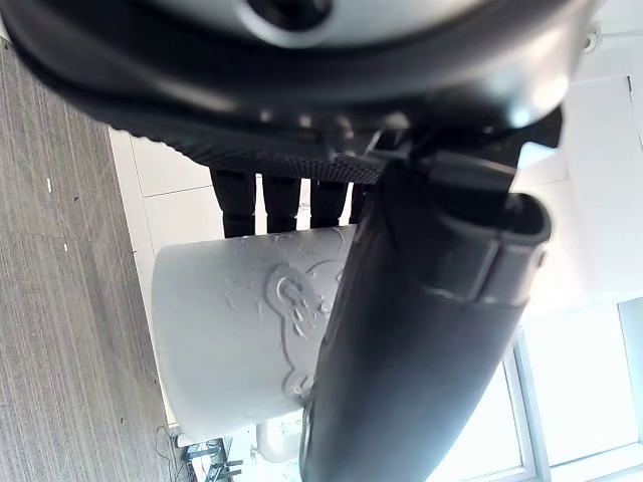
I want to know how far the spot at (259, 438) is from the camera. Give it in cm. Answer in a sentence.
The spot at (259, 438) has a depth from the camera of 10.5 cm.
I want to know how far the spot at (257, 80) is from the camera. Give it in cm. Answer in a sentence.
The spot at (257, 80) has a depth from the camera of 4.8 cm.
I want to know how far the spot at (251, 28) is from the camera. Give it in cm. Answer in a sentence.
The spot at (251, 28) has a depth from the camera of 4.5 cm.
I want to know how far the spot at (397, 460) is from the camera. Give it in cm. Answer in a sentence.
The spot at (397, 460) has a depth from the camera of 7.2 cm.
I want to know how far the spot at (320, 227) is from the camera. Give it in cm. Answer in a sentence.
The spot at (320, 227) has a depth from the camera of 12.5 cm.
